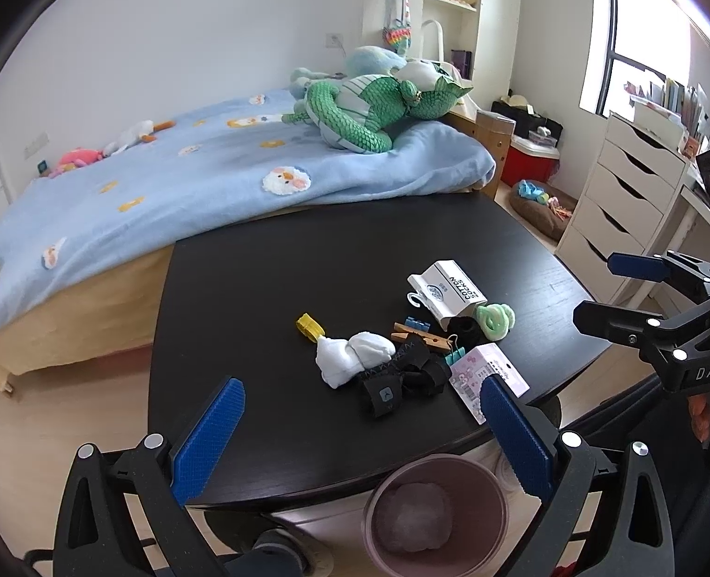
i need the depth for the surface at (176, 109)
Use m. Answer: 1.035
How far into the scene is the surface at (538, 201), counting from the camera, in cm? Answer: 115.1
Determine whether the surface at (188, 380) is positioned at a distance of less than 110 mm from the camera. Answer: nope
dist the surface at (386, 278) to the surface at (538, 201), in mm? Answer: 1251
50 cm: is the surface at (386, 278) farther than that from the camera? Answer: nope
